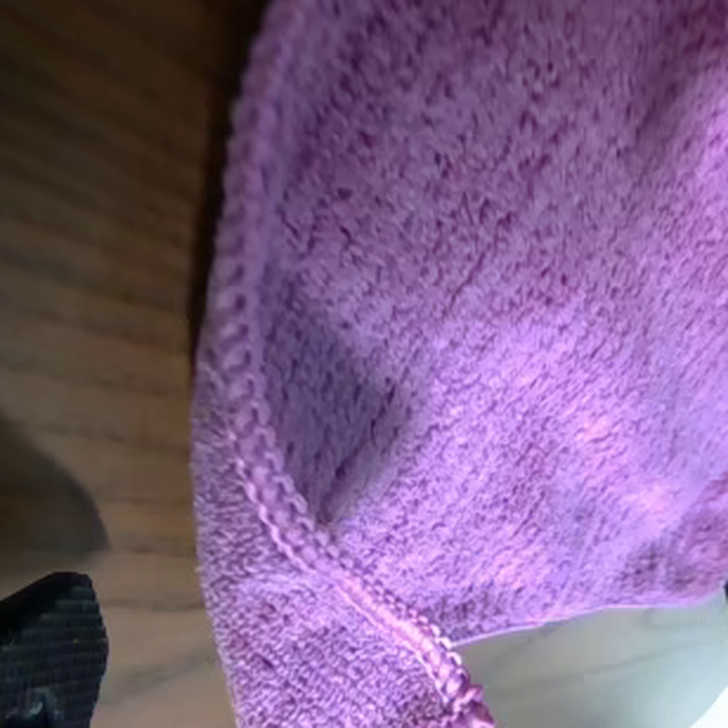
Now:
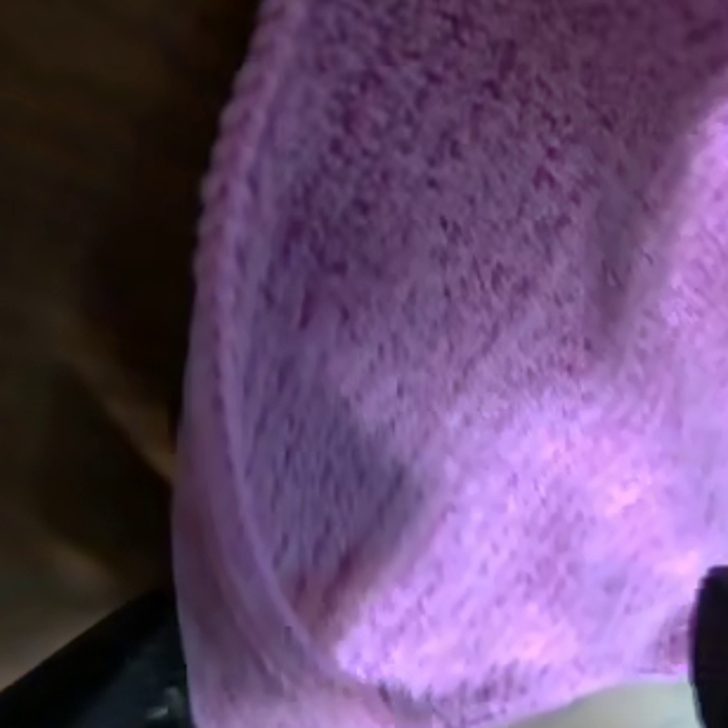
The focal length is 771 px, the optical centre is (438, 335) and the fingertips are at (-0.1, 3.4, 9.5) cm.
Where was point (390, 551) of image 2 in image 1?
[380, 465]
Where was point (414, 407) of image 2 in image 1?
[406, 329]
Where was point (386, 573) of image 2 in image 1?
[376, 485]
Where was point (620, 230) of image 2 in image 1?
[595, 173]
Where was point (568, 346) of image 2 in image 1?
[546, 279]
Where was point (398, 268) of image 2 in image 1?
[396, 198]
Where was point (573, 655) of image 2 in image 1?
[545, 580]
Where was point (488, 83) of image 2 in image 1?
[480, 31]
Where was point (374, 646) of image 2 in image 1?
[363, 554]
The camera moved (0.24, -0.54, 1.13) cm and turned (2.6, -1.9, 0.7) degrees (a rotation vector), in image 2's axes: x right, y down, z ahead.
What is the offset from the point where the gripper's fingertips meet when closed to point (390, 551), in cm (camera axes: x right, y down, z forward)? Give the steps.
In image 1: (380, 465)
Lens distortion: small
Corrected for the turn = (380, 465) rotated by (-2.6, 1.9, -0.7) degrees = (407, 502)
Shift in y = 502 - 551 = -49 px
Pixels from centre = 502 - 335 = 167 px
Depth = (focal length * move down - pixels from centre * move ahead) / shift = (771 * (-0.54) - 167 * 1.13) / (-49) = (-416.34 - 188.71) / (-49) = -605.05 / (-49) = 12.3 cm
Right of the camera = (x - centre x) * depth / focal length = (390 - 438) * 12.3 / 771 = -0.8 cm
Down from the camera = (y - centre y) * depth / focal length = (551 - 335) * 12.3 / 771 = 3.4 cm
Offset = (right, down, depth) - fingertips = (-0.8, 3.4, 12.3) - (-0.1, 3.4, 9.5) = (-0.7, 0.0, 2.8) cm
Between the fingers? no
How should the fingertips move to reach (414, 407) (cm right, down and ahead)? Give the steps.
In image 1: (406, 329)
Lens distortion: small
Corrected for the turn = (406, 329) rotated by (-2.6, 1.9, -0.7) degrees = (432, 364)
Shift in y = 364 - 407 = -43 px
Pixels from centre = 364 - 335 = 29 px
Depth = (focal length * move down - pixels from centre * move ahead) / shift = (771 * (-0.54) - 29 * 1.13) / (-43) = (-416.34 - 32.77) / (-43) = -449.11 / (-43) = 10.4 cm
Right of the camera = (x - centre x) * depth / focal length = (414 - 438) * 10.4 / 771 = -0.3 cm
Down from the camera = (y - centre y) * depth / focal length = (407 - 335) * 10.4 / 771 = 1.0 cm
Offset = (right, down, depth) - fingertips = (-0.3, 1.0, 10.4) - (-0.1, 3.4, 9.5) = (-0.2, -2.4, 0.9) cm
Between the fingers? no
